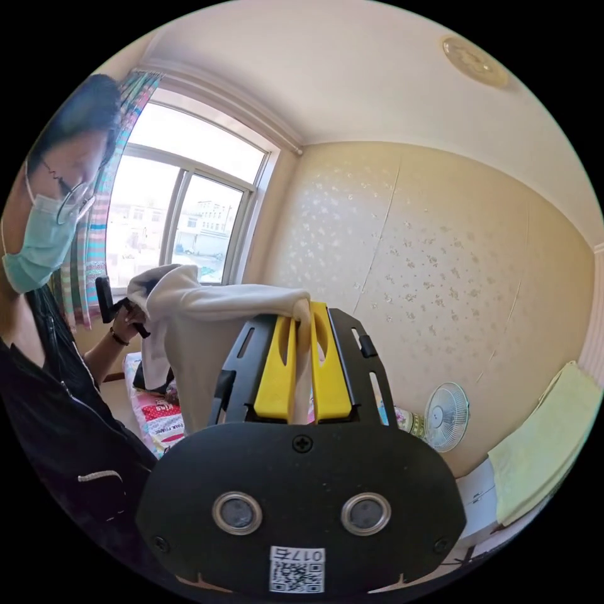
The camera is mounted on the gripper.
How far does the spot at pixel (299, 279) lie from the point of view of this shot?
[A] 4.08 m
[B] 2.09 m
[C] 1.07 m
[B]
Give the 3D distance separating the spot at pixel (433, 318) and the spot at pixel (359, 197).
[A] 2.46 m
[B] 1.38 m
[B]
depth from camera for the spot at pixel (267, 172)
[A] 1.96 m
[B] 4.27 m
[A]
